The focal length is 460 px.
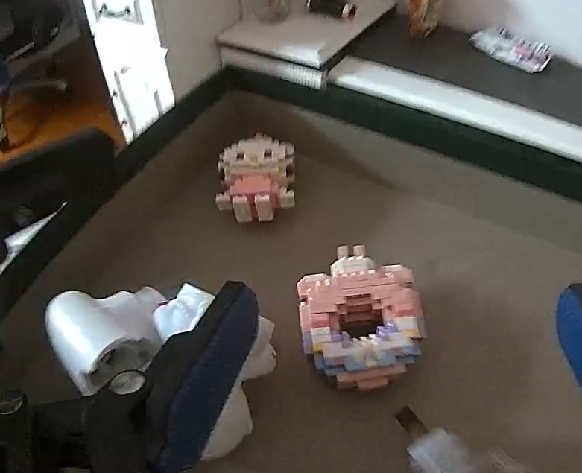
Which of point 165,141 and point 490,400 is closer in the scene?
point 490,400

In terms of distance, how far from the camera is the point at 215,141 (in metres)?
0.28

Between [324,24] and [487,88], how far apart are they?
406mm

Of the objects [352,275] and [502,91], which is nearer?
[352,275]

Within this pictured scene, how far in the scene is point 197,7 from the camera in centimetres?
92.0

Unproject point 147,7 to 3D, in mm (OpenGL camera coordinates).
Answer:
(-319, 447, -835)

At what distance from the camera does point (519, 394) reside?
0.595 ft

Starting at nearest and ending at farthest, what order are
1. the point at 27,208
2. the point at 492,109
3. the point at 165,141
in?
1. the point at 27,208
2. the point at 165,141
3. the point at 492,109

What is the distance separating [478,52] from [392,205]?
2.862 feet

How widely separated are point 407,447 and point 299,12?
41.84 inches

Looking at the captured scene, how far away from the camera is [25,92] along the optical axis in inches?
70.66

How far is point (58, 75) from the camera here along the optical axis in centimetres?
183.5

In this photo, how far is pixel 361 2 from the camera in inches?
41.39

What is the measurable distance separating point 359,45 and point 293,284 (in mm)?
900

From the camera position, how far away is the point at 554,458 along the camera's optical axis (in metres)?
0.16

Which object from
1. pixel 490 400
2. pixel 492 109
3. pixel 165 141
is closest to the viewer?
pixel 490 400

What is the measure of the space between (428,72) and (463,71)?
0.269 feet

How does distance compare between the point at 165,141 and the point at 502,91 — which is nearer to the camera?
the point at 165,141

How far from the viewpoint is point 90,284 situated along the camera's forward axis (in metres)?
0.23

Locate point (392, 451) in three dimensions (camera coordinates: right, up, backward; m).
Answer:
(0.037, -0.091, -0.176)

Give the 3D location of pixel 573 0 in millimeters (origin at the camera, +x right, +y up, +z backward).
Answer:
(632, 541, -806)

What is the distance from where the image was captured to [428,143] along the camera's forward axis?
23.0cm

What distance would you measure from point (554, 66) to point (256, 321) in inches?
42.06
